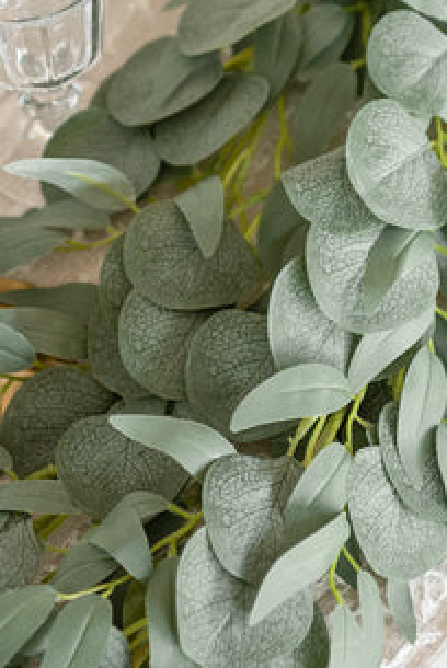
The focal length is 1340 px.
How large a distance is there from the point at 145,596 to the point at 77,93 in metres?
0.25

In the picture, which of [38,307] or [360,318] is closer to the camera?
[360,318]

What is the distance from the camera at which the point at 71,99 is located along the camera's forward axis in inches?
24.2

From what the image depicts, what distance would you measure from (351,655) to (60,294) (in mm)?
205

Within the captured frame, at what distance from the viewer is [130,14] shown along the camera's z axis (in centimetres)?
71

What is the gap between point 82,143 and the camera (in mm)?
613

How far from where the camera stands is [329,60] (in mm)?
627

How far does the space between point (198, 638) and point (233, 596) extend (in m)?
0.02

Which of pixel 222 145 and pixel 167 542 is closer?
pixel 167 542

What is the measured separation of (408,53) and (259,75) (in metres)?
0.10

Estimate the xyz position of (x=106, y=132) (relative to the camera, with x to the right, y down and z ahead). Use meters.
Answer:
(-0.05, -0.09, 0.62)

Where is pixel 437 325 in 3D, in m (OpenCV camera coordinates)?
(0.09, 0.00, 0.55)

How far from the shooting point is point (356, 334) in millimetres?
506

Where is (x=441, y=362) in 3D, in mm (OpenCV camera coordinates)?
(86, 11, 530)

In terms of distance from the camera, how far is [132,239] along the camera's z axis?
1.76 feet

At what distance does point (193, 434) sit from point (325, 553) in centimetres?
6

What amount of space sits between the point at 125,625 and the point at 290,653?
61 mm

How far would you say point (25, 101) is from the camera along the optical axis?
1.99ft

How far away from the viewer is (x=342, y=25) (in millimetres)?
616

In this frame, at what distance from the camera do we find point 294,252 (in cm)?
53

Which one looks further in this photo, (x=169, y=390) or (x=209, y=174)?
(x=209, y=174)
